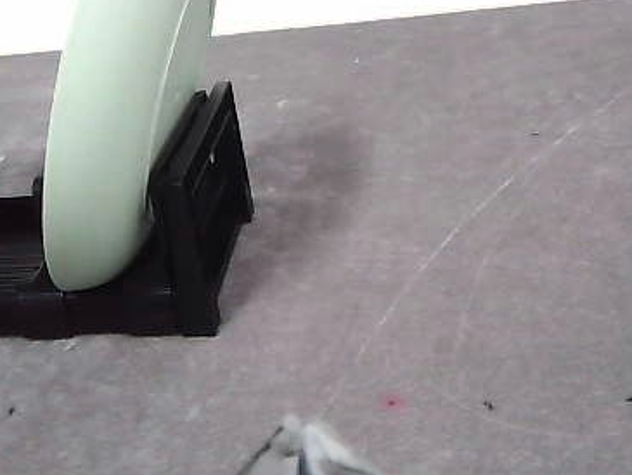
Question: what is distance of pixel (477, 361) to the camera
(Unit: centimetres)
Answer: 31.8 cm.

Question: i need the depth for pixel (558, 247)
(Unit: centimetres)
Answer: Close to 38.5 cm.

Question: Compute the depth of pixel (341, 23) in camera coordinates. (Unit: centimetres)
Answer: Maybe 75.3 cm.

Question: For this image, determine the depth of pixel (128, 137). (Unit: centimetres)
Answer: 28.4 cm.

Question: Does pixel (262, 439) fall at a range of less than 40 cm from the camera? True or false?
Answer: true

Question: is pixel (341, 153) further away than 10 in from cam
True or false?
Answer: true

